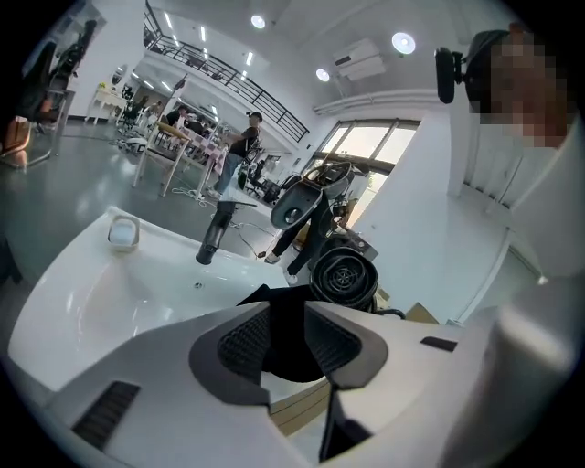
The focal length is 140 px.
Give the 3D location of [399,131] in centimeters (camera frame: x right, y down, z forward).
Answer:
(304.3, -285.8, 268.0)

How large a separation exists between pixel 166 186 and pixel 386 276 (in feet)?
10.513

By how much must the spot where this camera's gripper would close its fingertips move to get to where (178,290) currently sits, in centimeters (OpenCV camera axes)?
(-27.3, 8.1, 15.3)

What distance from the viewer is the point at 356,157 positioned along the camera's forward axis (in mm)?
3443

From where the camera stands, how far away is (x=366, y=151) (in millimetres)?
3364

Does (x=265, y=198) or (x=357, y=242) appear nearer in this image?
(x=357, y=242)

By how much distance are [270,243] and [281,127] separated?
567.9 cm

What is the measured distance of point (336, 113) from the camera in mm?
4531

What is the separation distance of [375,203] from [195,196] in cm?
307.2

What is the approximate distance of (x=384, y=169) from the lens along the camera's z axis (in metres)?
2.717

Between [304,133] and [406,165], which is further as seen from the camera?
[304,133]

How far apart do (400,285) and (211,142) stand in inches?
127.19

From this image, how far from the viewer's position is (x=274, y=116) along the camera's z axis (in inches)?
189.26

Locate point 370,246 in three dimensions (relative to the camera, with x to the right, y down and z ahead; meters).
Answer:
(1.015, 0.156, 1.592)

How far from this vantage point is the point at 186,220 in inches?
46.56

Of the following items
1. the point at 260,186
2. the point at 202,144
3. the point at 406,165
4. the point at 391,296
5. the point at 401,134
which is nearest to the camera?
the point at 202,144

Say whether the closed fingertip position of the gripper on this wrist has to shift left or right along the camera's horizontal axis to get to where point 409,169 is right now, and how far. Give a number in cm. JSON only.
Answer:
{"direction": "right", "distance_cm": 233.3}

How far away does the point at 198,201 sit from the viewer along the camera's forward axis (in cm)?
164.5

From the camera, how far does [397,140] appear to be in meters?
2.693

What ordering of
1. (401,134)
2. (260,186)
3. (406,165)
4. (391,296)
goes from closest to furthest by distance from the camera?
(391,296) < (406,165) < (401,134) < (260,186)

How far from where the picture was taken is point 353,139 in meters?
3.915

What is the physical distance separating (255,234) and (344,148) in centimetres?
429.8

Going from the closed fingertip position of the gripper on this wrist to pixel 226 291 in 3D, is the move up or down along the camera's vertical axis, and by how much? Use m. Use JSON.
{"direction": "down", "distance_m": 0.106}

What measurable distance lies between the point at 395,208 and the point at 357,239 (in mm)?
1207

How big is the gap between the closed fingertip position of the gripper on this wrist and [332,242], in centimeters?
196.7

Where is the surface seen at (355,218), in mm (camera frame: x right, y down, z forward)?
(1478, -365, 2954)

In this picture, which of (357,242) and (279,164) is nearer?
(357,242)
